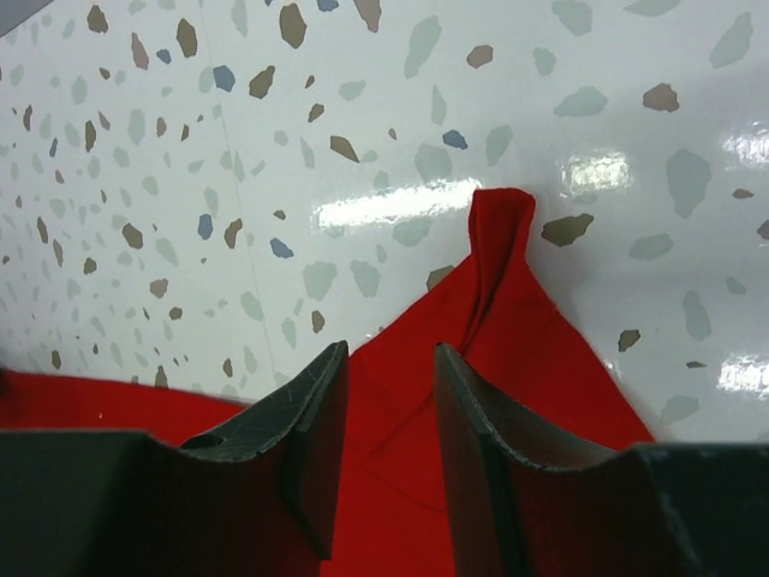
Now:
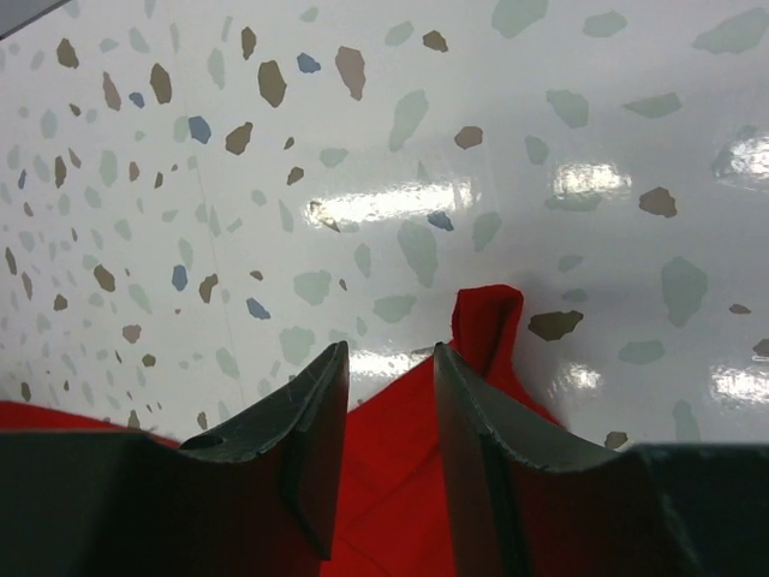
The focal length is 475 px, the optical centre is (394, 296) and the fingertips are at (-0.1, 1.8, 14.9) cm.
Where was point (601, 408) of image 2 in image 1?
[613, 308]
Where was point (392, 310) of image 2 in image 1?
[410, 234]
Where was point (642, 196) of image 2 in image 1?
[645, 94]
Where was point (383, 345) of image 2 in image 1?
[403, 269]
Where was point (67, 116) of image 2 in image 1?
[97, 79]
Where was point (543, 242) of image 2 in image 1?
[553, 149]
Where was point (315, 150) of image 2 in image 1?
[335, 86]
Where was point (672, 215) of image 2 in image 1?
[674, 109]
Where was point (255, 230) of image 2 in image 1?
[278, 170]
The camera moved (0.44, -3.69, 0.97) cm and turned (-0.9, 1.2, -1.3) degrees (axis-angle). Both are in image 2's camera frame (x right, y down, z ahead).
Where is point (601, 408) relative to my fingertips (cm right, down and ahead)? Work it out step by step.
Match in image 1: (613, 308)
Lens distortion: small
Corrected for the turn = (613, 308) rotated by (0.9, -1.2, 1.3) degrees = (601, 305)
Disparity in y = 305 − 408 = -103 px
Pixels from centre = 305 − 296 = 9 px
Depth = (focal length × move down − pixels from centre × move ahead) ÷ disparity = (475 × (-3.69) − 9 × 0.97) ÷ (-103) = (-1752.75 − 8.73) ÷ (-103) = -1761.48 ÷ (-103) = 17.1 cm
Right of the camera = (x − centre x) × depth ÷ focal length = (601 − 394) × 17.1 ÷ 475 = 7.5 cm
Down from the camera = (y − centre y) × depth ÷ focal length = (408 − 296) × 17.1 ÷ 475 = 4.0 cm
From the fingertips = (right, down, depth) − fingertips = (7.5, 4.0, 17.1) − (-0.1, 1.8, 14.9) = (7.6, 2.2, 2.2) cm
Would closing now pinch that exact spot? no
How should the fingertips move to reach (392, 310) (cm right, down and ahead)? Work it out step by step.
Match in image 1: (410, 234)
Lens distortion: small
Corrected for the turn = (410, 234) rotated by (0.9, -1.2, 1.3) degrees = (402, 227)
Disparity in y = 227 − 310 = -83 px
Pixels from centre = 227 − 296 = -69 px
Depth = (focal length × move down − pixels from centre × move ahead) ÷ disparity = (475 × (-3.69) − (-69) × 0.97) ÷ (-83) = (-1752.75 − (-66.93)) ÷ (-83) = -1685.82 ÷ (-83) = 20.3 cm
Right of the camera = (x − centre x) × depth ÷ focal length = (392 − 394) × 20.3 ÷ 475 = -0.1 cm
Down from the camera = (y − centre y) × depth ÷ focal length = (310 − 296) × 20.3 ÷ 475 = 0.6 cm
From the fingertips = (right, down, depth) − fingertips = (-0.1, 0.6, 20.3) − (-0.1, 1.8, 14.9) = (0.0, -1.2, 5.4) cm
Would closing now pinch that exact spot? no
